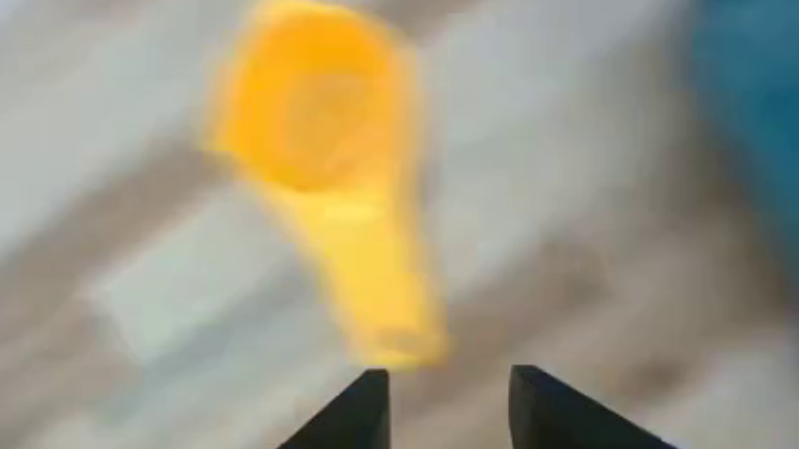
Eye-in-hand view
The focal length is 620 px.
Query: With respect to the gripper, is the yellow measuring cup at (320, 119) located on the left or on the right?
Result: left
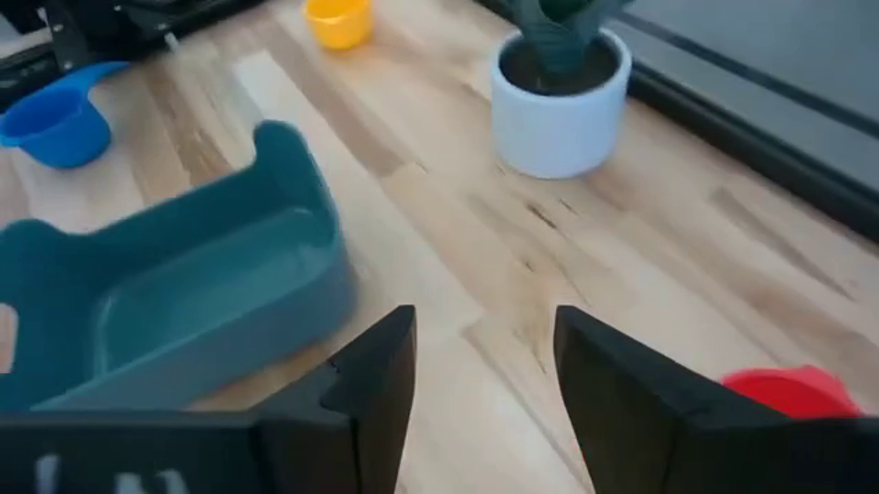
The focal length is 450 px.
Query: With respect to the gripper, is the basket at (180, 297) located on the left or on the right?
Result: left
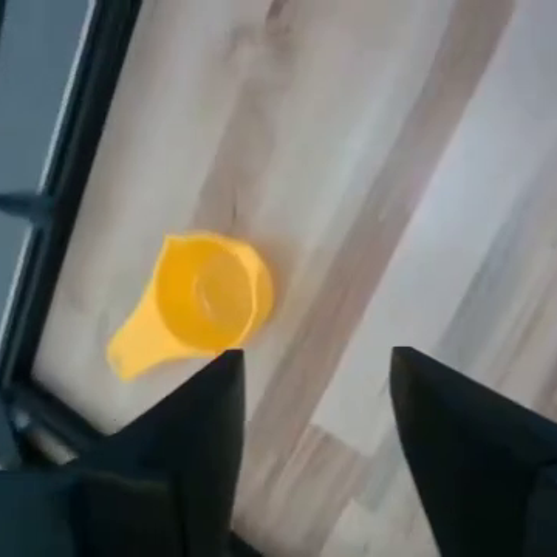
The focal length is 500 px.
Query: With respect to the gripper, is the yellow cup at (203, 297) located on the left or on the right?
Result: left
